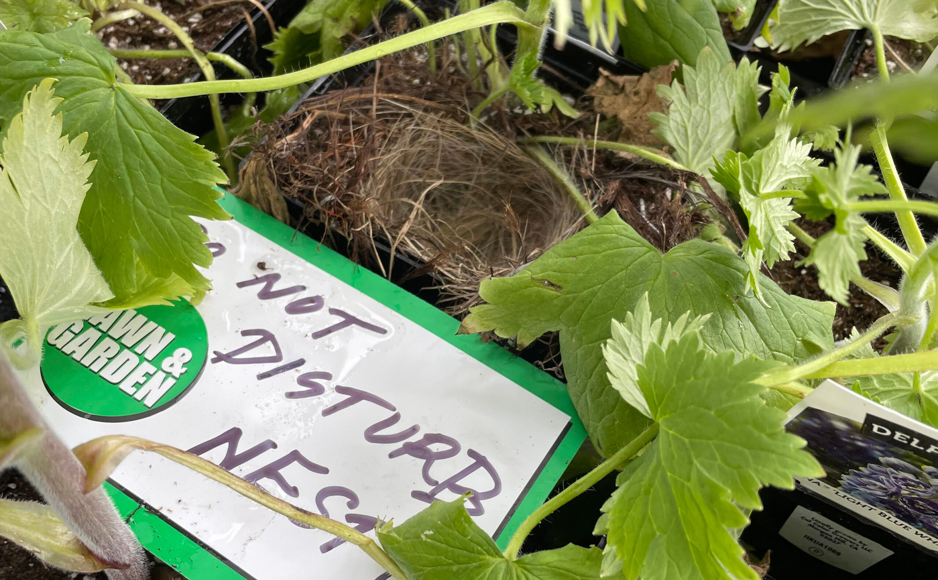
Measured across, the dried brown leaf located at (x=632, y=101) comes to 27 mm.
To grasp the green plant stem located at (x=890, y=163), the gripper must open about 4 mm.
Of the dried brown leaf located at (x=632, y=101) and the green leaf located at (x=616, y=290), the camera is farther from the dried brown leaf.
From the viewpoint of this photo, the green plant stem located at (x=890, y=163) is 250 mm away.
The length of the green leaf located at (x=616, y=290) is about 92 mm.
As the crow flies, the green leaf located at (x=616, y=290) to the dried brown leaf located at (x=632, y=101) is 99 mm.
